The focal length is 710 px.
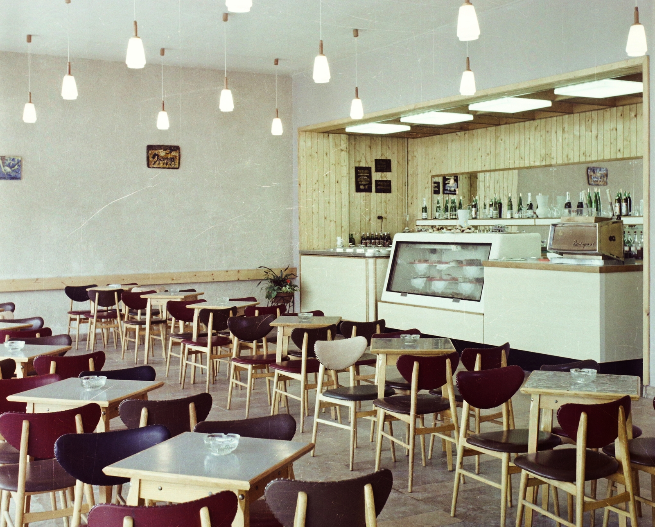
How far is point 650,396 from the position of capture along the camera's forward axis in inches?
240

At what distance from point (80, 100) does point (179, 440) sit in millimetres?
8158

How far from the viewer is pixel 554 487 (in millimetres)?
3689

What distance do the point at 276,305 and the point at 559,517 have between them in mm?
4404

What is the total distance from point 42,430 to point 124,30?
6669mm

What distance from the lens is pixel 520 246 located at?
25.7ft

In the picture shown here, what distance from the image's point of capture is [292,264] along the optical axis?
11555 millimetres

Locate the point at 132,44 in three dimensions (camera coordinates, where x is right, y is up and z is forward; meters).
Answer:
(-1.37, 1.53, 4.99)

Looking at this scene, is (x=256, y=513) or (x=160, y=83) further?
(x=160, y=83)

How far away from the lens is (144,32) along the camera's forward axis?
8758 mm

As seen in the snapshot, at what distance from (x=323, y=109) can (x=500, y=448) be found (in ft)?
25.6

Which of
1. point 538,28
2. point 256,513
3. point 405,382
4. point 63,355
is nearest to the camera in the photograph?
point 256,513

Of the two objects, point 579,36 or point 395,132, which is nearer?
point 579,36

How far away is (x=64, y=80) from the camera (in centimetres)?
668

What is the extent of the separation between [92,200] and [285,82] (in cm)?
357

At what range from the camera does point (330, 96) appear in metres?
10.5

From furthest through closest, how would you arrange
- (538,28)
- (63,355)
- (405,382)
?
(538,28) → (405,382) → (63,355)

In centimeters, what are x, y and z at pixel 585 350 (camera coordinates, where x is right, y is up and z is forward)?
(238, -81, 657)

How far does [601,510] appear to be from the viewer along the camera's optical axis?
387 cm

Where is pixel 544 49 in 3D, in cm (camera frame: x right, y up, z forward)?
(212, 209, 695)

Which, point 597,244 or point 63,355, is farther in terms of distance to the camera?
point 597,244

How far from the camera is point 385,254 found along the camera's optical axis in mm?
9516

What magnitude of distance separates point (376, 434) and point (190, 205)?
6384mm
